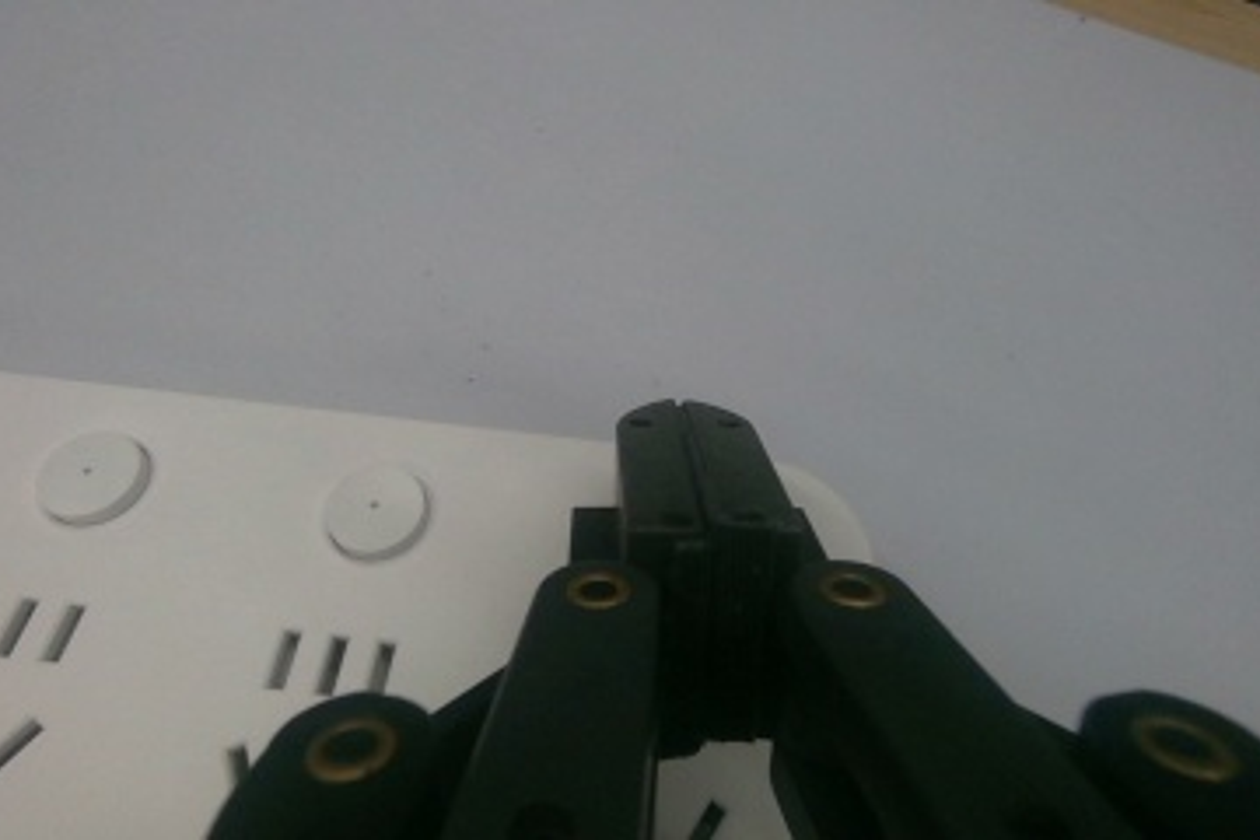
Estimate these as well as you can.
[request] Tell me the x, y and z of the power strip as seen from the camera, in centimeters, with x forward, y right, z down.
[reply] (10.3, -5.9, 2.0)
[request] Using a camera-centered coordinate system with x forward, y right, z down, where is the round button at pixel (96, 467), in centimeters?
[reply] (10.9, -7.2, 0.7)
